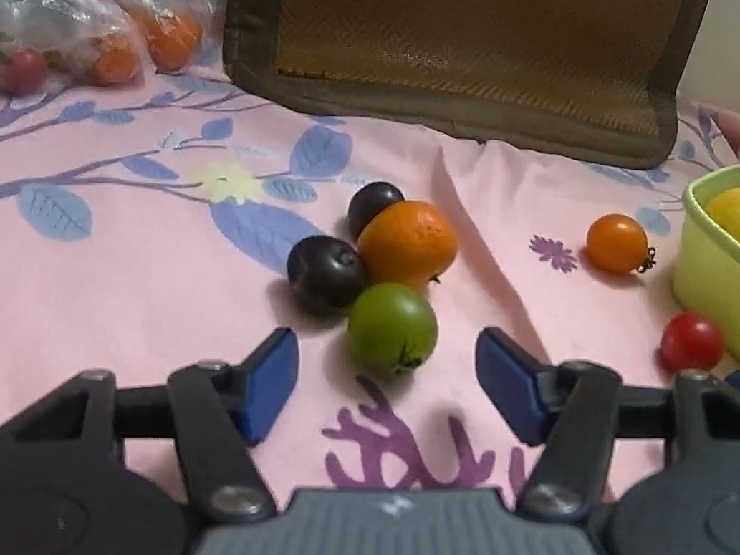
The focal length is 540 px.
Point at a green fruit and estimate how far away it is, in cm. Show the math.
Pixel: (392, 326)
Opposite edges: (348, 327), (437, 327)
Span in the image = 437 - 348 = 89 px
Physical span ≈ 2.7 cm
Distance = focal length × physical span / span in the image = 540 × 2.7 / 89 = 16.4 cm
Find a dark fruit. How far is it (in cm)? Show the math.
Pixel: (324, 268)
Opposite edges: (314, 236), (340, 313)
Span in the image = √((340 - 314)² + (313 - 236)²) = 81 px
Physical span ≈ 2.7 cm
Distance = focal length × physical span / span in the image = 540 × 2.7 / 81 = 18.0 cm
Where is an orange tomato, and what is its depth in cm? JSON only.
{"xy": [619, 248], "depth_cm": 24.3}
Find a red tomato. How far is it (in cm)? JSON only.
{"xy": [690, 339], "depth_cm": 19.4}
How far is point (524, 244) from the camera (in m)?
0.249
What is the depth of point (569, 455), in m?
0.068
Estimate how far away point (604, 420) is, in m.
0.079
